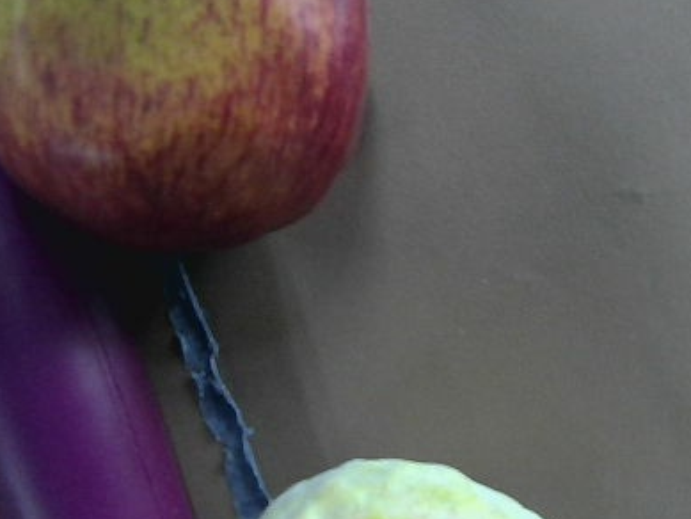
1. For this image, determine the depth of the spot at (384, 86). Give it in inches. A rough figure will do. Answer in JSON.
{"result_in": 8}
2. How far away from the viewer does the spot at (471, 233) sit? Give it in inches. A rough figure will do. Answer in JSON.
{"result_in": 7}
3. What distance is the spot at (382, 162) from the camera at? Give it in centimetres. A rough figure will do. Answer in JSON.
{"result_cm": 19}
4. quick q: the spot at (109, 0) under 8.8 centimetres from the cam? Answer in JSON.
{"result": false}
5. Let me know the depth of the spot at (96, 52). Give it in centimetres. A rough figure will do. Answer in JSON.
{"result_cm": 13}
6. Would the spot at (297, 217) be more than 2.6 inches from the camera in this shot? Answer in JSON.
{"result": true}
